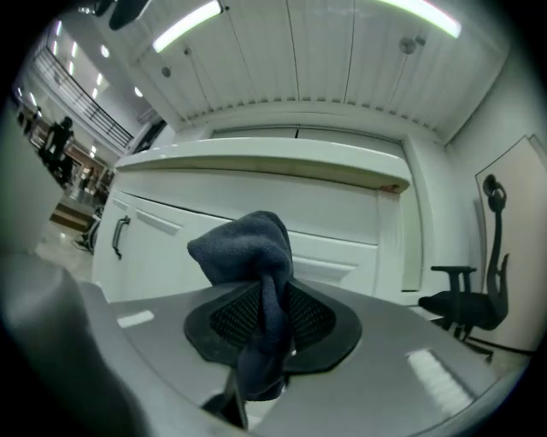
**Of the two, pixel <349, 234> and pixel <229, 261>, which one is farther back? Return JSON.**
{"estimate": "pixel <349, 234>"}

**How far is it from pixel <363, 232> over to the cloth at <247, 248>? (in inches) Return JSON.**
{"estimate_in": 6.3}

**please estimate depth for the cloth at <247, 248>
(in inches) Return JSON.**
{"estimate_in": 3.7}

**Tell me the distance from the viewpoint to pixel <297, 208>. (in inches) Return JSON.**
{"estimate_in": 7.3}

**Determine whether pixel <314, 131> is located at a distance greater than 40 inches from the camera. Return JSON.**
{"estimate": true}

**How far off is pixel <336, 208> from pixel <314, 131>? (in inches) Return JSON.**
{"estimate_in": 81.1}

**how far is pixel <312, 154> from pixel <297, 208> in real life
(in inches) Return JSON.**
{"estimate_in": 3.3}

